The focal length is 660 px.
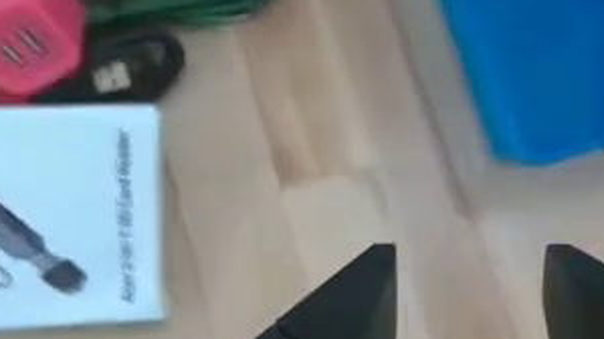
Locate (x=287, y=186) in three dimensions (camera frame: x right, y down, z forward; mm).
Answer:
(-5, 8, 302)

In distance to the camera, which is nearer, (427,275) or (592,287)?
(592,287)

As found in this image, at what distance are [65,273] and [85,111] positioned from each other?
63 millimetres

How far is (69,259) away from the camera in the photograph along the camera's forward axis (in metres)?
0.271

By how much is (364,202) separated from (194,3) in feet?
0.393

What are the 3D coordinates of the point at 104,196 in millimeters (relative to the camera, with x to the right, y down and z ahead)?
(-74, 10, 269)

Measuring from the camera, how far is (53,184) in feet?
0.880

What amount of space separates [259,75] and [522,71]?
5.04 inches

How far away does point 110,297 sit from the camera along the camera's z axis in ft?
0.894

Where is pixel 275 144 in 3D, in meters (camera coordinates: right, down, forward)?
(-0.011, -0.012, 0.307)

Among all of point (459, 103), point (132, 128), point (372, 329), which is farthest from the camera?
point (459, 103)

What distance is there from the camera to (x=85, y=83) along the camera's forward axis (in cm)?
29.2

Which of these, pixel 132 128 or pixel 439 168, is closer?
pixel 132 128

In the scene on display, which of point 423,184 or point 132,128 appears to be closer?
point 132,128

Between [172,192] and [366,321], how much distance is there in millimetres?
234

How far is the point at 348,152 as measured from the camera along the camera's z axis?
0.306 m

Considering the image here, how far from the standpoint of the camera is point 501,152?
28.6 cm

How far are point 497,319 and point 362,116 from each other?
11.3 centimetres

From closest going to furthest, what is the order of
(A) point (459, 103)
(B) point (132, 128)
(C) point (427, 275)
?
(B) point (132, 128)
(C) point (427, 275)
(A) point (459, 103)

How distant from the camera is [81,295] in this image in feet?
0.892

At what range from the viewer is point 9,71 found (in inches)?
10.68

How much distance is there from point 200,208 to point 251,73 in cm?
6.7

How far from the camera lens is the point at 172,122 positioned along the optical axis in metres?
0.310
